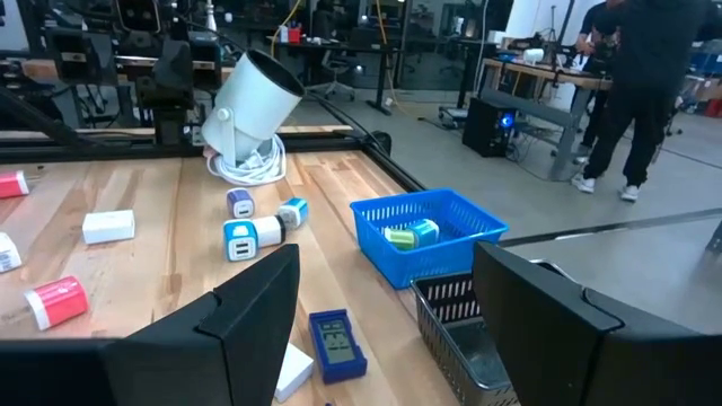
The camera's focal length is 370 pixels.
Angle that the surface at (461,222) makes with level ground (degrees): 80°
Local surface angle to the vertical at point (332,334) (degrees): 84°
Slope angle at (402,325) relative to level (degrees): 0°
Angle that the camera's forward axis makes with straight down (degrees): 62°
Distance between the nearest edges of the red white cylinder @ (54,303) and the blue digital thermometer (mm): 193 mm
